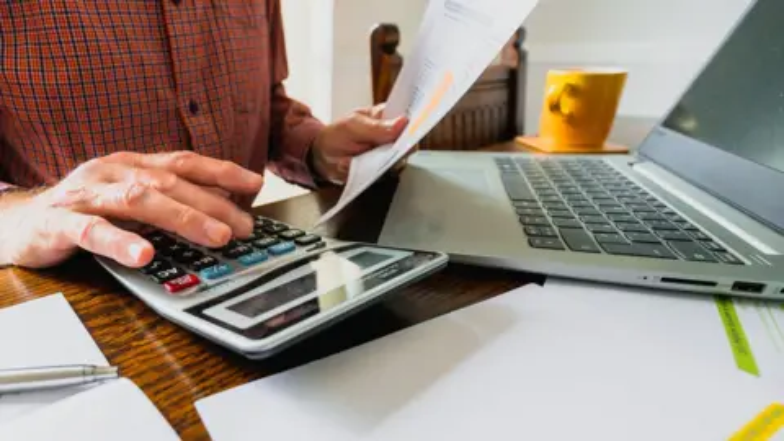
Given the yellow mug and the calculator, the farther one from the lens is the yellow mug.
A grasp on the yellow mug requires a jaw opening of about 91 mm.
